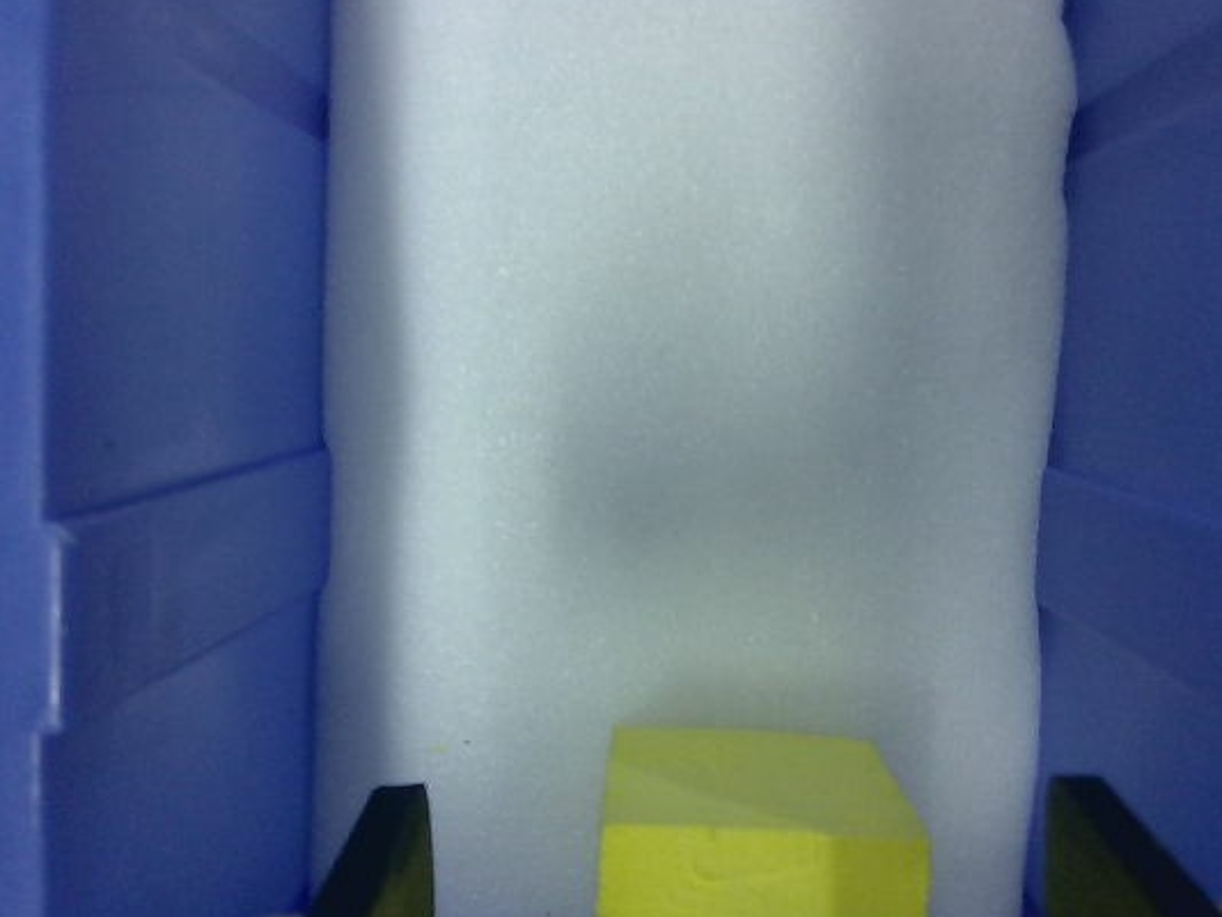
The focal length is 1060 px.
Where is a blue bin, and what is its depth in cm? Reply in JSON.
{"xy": [150, 480], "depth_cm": 17.3}
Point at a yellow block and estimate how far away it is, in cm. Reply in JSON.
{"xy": [762, 853], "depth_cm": 19.4}
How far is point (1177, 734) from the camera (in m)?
0.191
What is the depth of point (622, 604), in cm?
25.0
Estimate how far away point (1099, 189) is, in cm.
22.9
